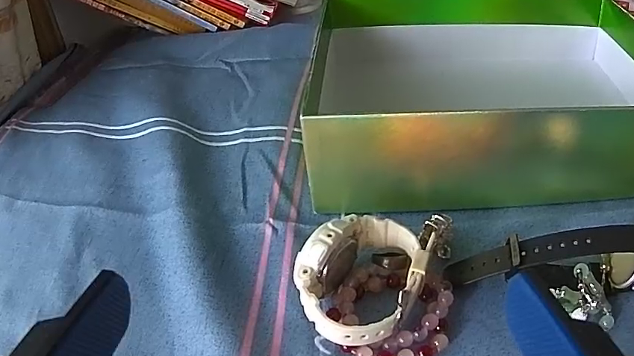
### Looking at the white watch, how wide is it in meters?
Approximately 0.059 m.

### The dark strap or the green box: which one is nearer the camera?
The dark strap.

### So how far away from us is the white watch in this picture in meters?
Approximately 0.212 m.

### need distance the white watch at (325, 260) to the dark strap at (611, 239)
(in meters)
Approximately 0.146 m.

